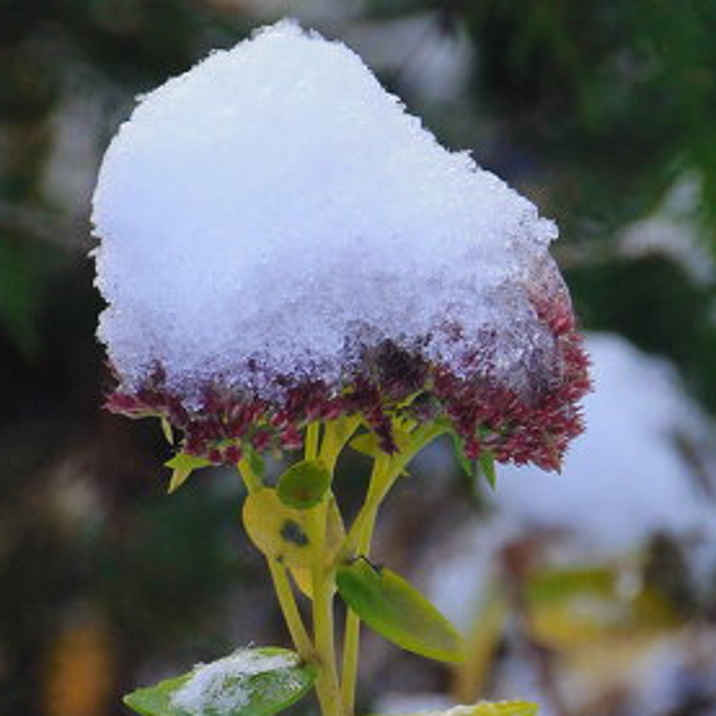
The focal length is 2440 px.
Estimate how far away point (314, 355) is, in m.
0.457
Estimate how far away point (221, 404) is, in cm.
45.6
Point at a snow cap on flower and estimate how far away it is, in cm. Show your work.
Location: (321, 267)
Opposite edges: (104, 164), (585, 386)
Apparent size = √((585 - 104)² + (386 - 164)²) = 530 px
Physical size ≈ 10.1 cm
Depth = focal length × physical size / apparent size = 2440 × 10.1 / 530 = 46.5 cm
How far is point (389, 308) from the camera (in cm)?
46.1
